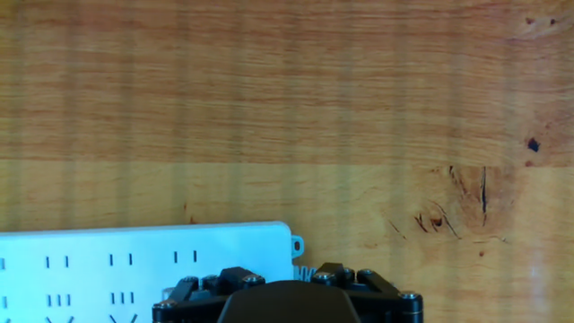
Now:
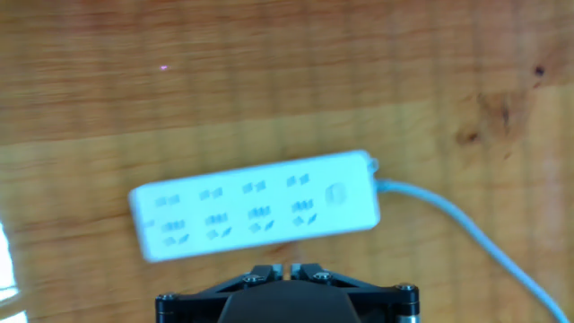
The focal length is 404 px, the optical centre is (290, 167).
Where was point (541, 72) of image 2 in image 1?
[535, 147]
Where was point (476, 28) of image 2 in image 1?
[455, 80]
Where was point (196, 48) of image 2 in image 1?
[85, 58]
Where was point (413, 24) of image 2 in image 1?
[373, 65]
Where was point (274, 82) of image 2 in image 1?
[183, 114]
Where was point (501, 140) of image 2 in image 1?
[476, 231]
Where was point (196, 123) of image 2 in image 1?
[70, 155]
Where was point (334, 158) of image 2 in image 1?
[245, 229]
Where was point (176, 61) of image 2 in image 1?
[55, 70]
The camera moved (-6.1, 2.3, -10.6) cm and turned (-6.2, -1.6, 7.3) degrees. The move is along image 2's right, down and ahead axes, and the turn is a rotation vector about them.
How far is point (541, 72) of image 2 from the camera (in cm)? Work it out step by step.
Same point in image 1: (535, 147)
Lens distortion: small
With the camera's turn undone = (535, 147) rotated by (6.2, 1.6, -7.3) degrees = (547, 69)
Shift in x = 547 − 541 = 6 px, too small to triangulate
Depth by eye ≈ 39.5 cm
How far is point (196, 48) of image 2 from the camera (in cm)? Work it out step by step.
Same point in image 1: (85, 58)
Lens distortion: small
With the camera's turn undone = (85, 58) rotated by (6.2, 1.6, -7.3) degrees = (78, 39)
Shift in x = 78 − 196 = -118 px
Pixels from centre = 78 − 290 = -212 px
Depth = (focal length × move right − pixels from centre × move ahead) / shift = (404 × (-6.1) − (-212) × (-10.6)) / (-118) = (-2464.4 − 2247.2) / (-118) = -4711.6 / (-118) = 39.9 cm
